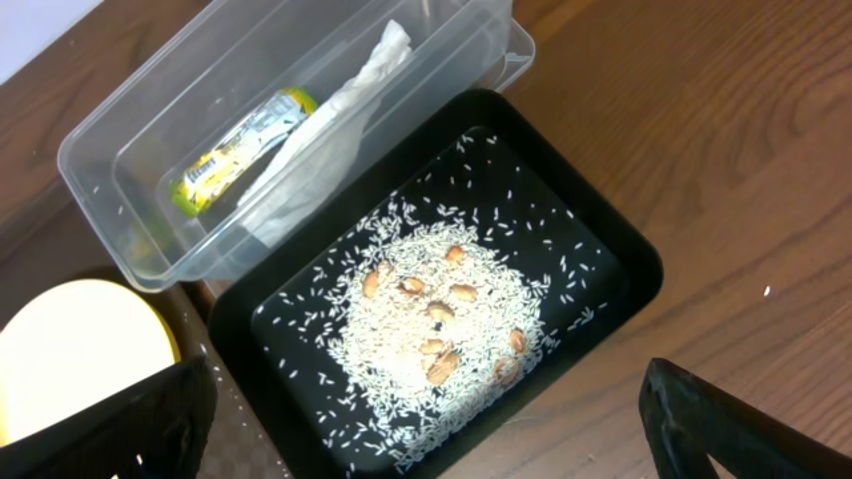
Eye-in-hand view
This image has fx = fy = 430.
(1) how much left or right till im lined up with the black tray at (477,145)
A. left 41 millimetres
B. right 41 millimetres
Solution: B
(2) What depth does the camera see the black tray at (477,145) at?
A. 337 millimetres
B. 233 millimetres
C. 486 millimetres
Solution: A
